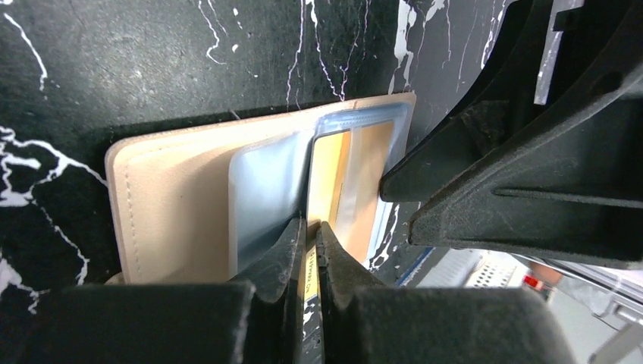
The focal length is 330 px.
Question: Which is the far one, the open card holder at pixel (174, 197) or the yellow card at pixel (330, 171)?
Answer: the yellow card

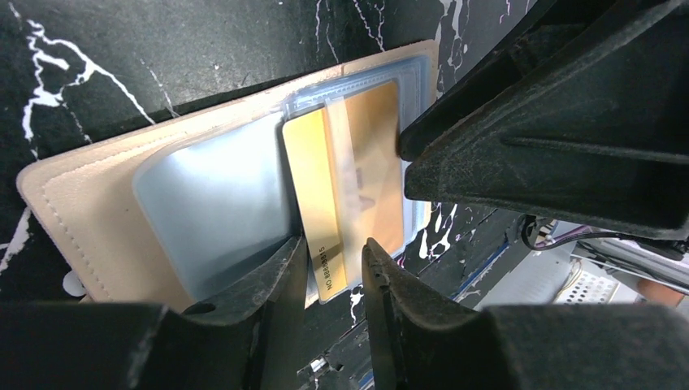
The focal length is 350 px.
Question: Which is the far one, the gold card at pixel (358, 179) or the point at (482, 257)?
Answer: the point at (482, 257)

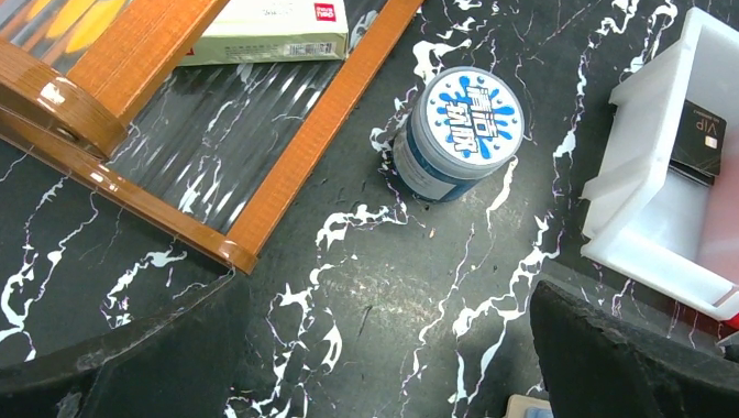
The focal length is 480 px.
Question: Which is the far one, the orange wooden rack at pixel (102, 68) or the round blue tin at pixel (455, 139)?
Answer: the round blue tin

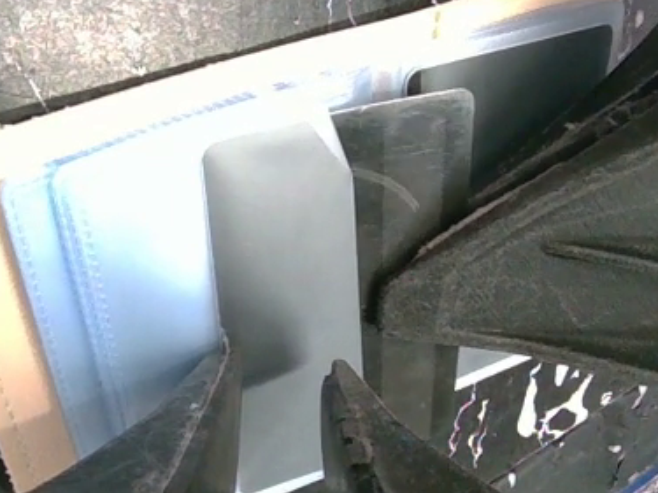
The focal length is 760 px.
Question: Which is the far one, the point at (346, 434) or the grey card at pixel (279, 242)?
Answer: the grey card at pixel (279, 242)

